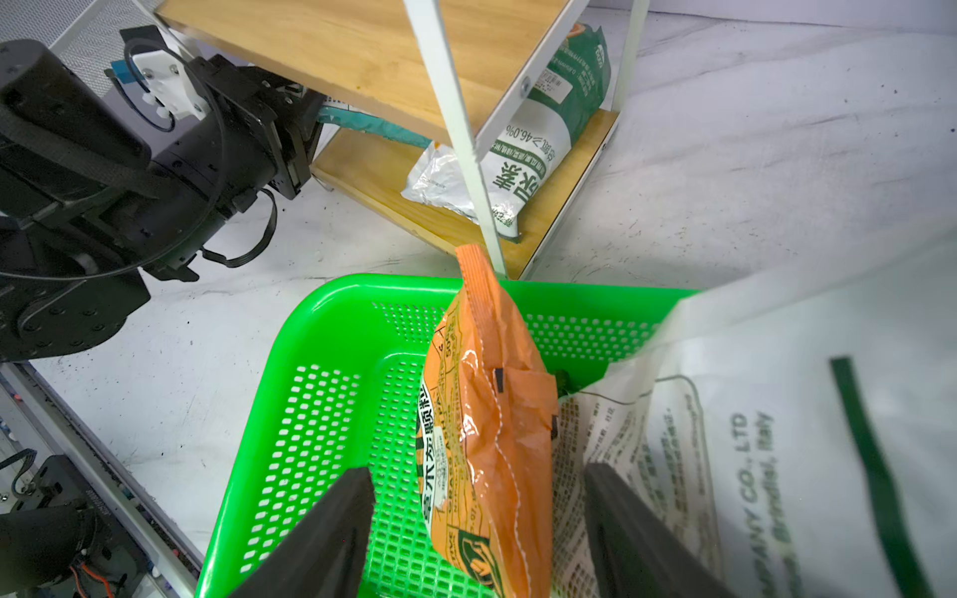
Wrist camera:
1. From the tips of the fingers, how far is it to the orange bag @ (482, 414)?
[A] 0.048 meters
[B] 0.105 meters
[A]
